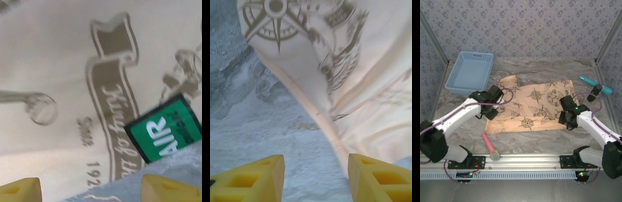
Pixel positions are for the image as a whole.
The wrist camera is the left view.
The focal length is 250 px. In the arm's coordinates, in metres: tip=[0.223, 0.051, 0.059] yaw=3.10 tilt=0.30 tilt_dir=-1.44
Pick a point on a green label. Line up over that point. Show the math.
Green label: pixel (163, 127)
Where the gripper would land: (95, 145)
Offset right in the image ≈ 0.039 m
Offset up in the image ≈ 0.010 m
Image right, in the arm's axes = (cos(yaw), sin(yaw)) = (cos(3.10), sin(3.10)) = (-0.999, 0.042)
Image up, in the arm's axes = (-sin(yaw), cos(yaw)) = (-0.042, -0.999)
Move = offset right * image right + offset up * image up = 0.039 * (-0.999, 0.042) + 0.010 * (-0.042, -0.999) = (-0.039, -0.008) m
Target = tip + move = (0.223, 0.051) + (-0.039, -0.008) = (0.184, 0.043) m
Length of the move = sqrt((-0.039)^2 + (-0.008)^2) = 0.040 m
Already lined up (within 0.02 m)? 0.040 >= 0.02, so no
